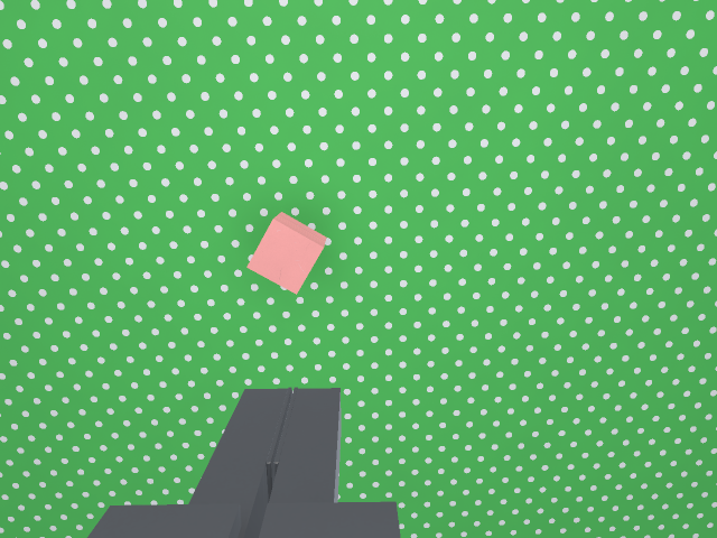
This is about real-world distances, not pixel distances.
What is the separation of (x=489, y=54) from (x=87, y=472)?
0.44 m

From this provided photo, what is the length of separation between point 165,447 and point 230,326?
121 mm

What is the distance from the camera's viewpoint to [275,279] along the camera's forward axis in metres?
0.28

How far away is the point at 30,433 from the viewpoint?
34.2 cm

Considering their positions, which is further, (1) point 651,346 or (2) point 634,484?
(2) point 634,484

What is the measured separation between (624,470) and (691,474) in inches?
2.35

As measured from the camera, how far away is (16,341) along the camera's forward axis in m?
0.32

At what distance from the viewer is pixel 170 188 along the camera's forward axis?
0.30 m

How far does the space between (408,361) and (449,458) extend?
0.318 feet

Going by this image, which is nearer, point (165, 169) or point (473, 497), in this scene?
point (165, 169)

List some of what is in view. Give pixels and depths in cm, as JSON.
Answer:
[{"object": "cube", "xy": [287, 252], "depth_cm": 27.3}]

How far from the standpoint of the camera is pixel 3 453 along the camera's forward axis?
0.35 m

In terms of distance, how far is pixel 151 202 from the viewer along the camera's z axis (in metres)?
0.30

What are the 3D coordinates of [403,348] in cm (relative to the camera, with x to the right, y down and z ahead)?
(3.5, 6.1, 33.1)

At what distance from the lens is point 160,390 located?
13.20 inches

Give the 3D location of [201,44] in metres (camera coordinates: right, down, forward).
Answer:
(-0.101, -0.144, 0.275)

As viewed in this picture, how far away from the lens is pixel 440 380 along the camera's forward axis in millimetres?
339

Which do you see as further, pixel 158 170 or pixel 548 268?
pixel 548 268
